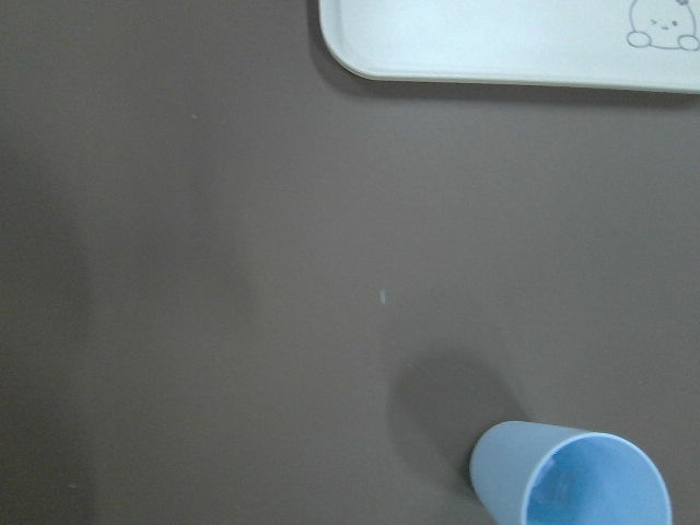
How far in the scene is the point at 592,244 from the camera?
33.4 cm

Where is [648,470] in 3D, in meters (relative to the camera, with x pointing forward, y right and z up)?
(0.241, 0.141, -0.098)

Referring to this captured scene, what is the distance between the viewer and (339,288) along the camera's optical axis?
0.30m

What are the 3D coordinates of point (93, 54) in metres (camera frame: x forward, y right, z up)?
(0.294, -0.149, 0.123)

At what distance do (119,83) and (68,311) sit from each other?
0.13 meters

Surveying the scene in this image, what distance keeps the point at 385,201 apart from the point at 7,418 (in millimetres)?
241

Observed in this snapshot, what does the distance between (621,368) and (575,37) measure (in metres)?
0.22

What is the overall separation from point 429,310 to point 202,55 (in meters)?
0.21

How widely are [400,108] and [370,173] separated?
0.154 ft

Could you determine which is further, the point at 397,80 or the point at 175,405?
the point at 397,80

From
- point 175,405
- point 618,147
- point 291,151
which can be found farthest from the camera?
point 618,147

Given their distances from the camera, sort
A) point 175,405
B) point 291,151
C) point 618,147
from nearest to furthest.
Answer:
point 175,405 < point 291,151 < point 618,147

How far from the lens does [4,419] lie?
268 mm

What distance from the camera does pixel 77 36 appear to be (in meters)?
0.29

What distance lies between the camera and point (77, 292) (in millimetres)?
280

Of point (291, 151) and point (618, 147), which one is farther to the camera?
point (618, 147)

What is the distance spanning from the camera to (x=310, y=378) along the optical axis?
29.6cm

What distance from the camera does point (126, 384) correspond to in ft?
0.92

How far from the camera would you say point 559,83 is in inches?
13.20

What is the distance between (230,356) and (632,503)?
22.4 centimetres

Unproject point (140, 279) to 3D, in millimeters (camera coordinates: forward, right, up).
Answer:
(286, -118, -8)

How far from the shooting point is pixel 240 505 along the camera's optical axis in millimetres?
283

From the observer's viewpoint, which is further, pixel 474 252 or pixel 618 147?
pixel 618 147
